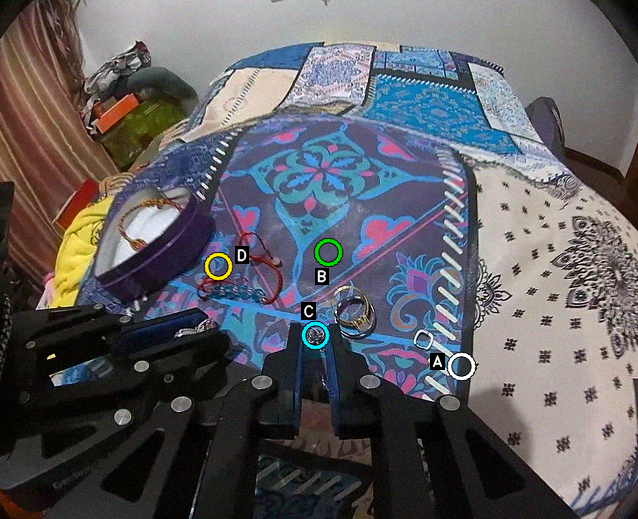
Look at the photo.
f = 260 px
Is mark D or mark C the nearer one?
The nearer one is mark C.
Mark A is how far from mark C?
Somewhere around 77 mm.
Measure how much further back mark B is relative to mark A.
Looks like 44 mm.
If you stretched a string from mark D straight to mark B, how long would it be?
Just about 75 mm.
